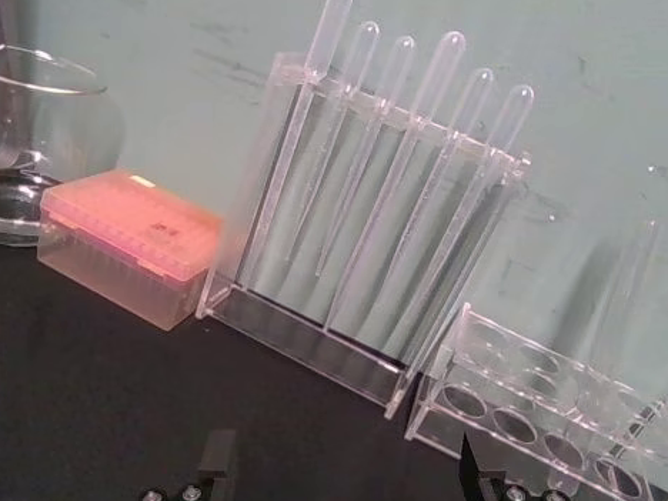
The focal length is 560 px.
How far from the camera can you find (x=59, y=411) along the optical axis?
11.08 inches

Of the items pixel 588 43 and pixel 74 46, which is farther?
pixel 74 46

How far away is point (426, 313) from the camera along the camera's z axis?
1.391 ft

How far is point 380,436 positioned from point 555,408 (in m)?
0.14

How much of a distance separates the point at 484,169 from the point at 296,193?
0.14 m

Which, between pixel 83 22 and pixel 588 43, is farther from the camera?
pixel 83 22

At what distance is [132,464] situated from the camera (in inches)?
10.60

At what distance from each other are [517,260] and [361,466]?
0.582ft

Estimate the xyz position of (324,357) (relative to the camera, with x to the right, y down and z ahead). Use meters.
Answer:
(-0.007, 0.078, 0.407)

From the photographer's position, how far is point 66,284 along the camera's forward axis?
37.6cm

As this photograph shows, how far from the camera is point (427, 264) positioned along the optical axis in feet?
1.35

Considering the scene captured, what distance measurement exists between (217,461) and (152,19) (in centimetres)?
36.2

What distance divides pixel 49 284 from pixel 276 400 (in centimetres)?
17.1

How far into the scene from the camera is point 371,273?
1.384 feet

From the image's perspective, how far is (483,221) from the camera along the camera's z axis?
15.45 inches

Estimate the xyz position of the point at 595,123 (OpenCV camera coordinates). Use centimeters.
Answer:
(16.2, -7.8, 35.1)

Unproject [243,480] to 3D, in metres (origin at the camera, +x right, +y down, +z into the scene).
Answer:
(-0.047, 0.119, 0.285)

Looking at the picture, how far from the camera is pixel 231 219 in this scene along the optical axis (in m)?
0.41

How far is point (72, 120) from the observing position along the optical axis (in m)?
0.37

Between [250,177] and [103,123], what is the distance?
0.13 metres
